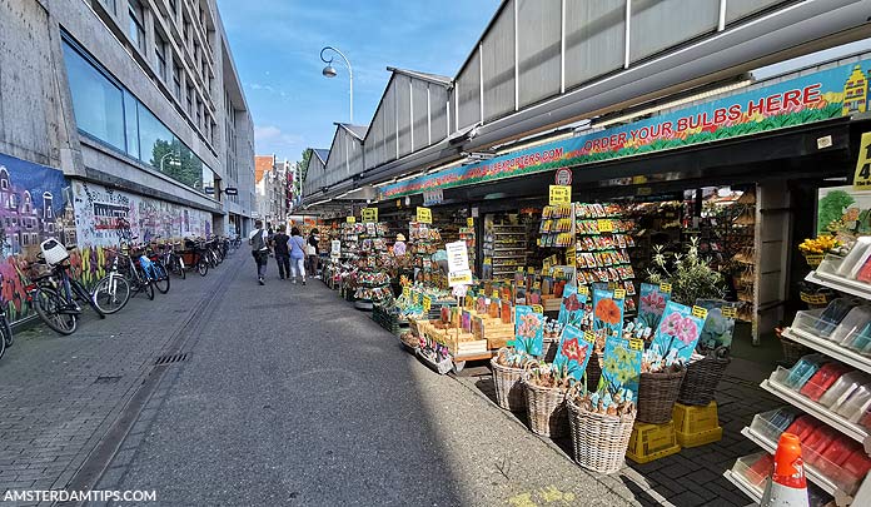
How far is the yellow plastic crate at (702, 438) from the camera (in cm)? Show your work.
Edge pixels: (678, 440), (722, 435)
Physical span ≈ 35.9 cm
Span in pixels = √((722 − 678)² + (440 − 435)²) = 44 px
Focal length ≈ 430 px
Depth = focal length × physical span ÷ span in pixels = 430 × 35.9 ÷ 44 = 350.8 cm
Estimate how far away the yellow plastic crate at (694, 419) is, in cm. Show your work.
Edge pixels: (673, 417), (718, 417)
Physical span ≈ 37.3 cm
Span in pixels = 718 − 673 = 45 px
Depth = focal length × physical span ÷ span in pixels = 430 × 37.3 ÷ 45 = 356.4 cm
